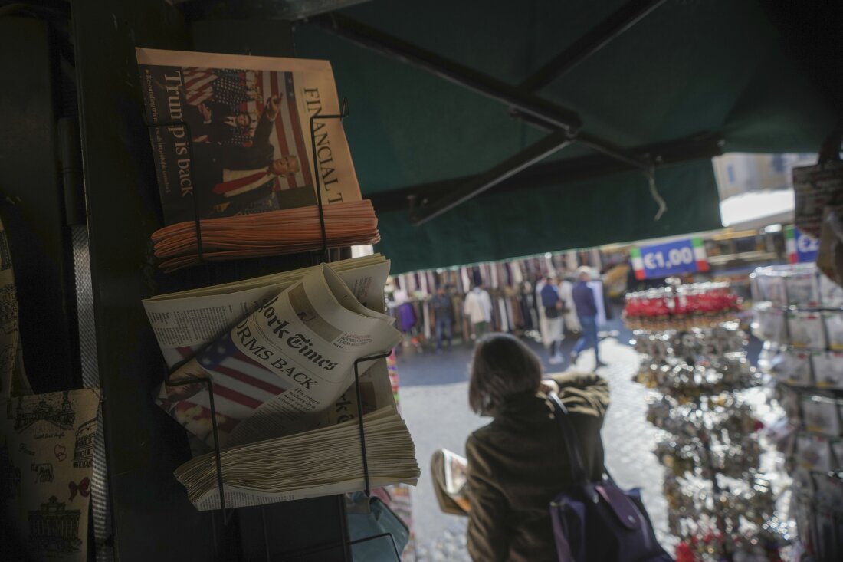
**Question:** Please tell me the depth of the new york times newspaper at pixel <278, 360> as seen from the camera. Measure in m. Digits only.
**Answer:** 0.620

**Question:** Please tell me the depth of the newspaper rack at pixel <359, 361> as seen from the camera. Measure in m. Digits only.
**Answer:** 0.668

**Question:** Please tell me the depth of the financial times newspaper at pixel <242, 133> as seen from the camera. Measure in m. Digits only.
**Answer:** 0.724

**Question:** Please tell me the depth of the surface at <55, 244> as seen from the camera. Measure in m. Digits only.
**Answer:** 0.677

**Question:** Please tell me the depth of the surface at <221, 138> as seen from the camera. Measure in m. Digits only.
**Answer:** 0.714

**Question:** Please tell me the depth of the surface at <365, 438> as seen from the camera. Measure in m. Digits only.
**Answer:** 0.653

